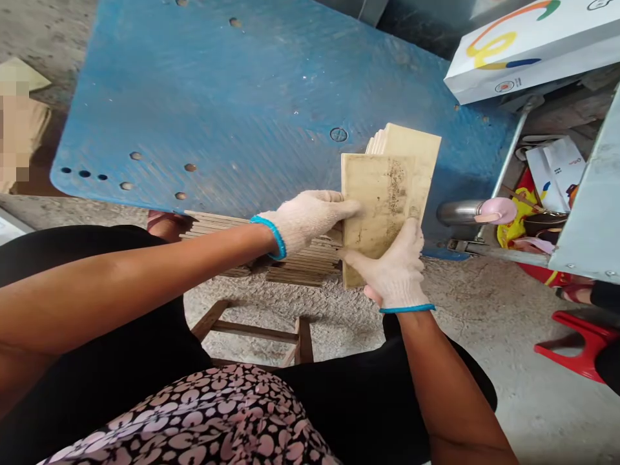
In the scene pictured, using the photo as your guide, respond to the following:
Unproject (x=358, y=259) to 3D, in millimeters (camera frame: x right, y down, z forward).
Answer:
(64, 46, 279)

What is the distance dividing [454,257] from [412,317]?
36.6 centimetres

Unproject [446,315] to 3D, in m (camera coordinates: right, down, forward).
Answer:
(0.507, 0.402, 0.761)

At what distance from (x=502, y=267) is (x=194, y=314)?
107.5 cm

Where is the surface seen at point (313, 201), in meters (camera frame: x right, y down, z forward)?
(0.005, -0.042, 0.227)

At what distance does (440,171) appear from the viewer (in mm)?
475

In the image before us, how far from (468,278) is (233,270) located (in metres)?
0.81

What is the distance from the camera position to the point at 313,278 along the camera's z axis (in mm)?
426

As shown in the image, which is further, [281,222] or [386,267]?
[386,267]

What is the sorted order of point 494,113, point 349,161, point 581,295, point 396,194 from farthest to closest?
1. point 581,295
2. point 494,113
3. point 396,194
4. point 349,161

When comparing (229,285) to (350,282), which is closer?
(350,282)

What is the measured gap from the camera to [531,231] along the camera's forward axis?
0.73 m

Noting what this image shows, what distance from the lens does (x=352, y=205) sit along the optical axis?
248mm

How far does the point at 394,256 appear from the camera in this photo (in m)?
0.27

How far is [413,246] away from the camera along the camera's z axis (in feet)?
0.92

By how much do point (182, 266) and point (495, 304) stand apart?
43.23 inches

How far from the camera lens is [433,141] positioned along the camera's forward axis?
1.183 ft

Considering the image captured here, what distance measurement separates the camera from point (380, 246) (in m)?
0.31

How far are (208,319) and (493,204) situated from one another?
680mm

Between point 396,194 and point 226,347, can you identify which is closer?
point 396,194

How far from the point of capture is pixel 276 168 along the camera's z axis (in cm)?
43.2

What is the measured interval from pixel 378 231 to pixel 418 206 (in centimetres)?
13.8

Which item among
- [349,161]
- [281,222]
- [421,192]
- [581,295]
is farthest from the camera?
[581,295]
